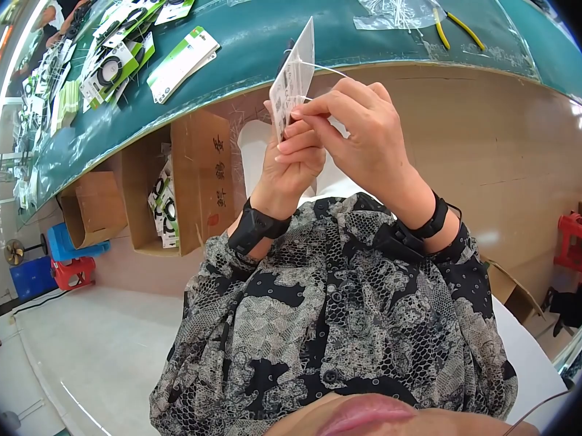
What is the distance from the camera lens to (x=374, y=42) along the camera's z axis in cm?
28.0

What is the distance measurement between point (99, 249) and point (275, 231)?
1935mm

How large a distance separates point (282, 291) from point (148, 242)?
903 mm

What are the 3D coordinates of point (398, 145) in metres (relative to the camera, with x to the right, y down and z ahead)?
(0.098, -0.064, 0.178)

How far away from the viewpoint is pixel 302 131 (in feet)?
0.712

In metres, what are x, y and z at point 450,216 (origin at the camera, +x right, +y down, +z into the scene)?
(0.220, -0.001, 0.249)

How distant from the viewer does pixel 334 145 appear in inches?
7.64

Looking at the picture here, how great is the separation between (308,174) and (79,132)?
0.836m

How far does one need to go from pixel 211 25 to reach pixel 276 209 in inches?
16.98

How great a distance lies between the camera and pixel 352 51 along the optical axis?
292mm

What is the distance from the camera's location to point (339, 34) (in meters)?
0.283

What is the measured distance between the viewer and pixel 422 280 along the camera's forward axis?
22.0cm

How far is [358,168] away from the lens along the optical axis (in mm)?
188

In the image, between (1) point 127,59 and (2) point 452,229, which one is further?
(1) point 127,59

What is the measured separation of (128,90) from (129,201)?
21.94 inches

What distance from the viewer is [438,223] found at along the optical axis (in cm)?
21.9

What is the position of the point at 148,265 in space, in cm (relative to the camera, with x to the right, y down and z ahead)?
(-114.0, 39.3, 150.9)

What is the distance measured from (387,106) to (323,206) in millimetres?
255

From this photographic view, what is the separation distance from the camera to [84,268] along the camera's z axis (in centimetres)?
162.6
